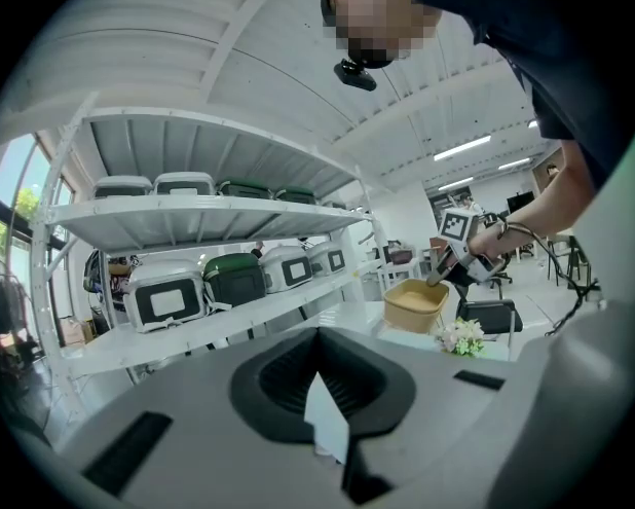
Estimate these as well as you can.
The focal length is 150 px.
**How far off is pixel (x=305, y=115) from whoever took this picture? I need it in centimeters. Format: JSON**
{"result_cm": 151}

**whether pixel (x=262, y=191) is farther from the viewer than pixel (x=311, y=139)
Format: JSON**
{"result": false}

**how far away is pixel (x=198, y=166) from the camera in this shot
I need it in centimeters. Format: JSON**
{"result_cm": 71}

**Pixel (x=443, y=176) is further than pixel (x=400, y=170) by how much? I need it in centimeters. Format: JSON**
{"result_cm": 71}

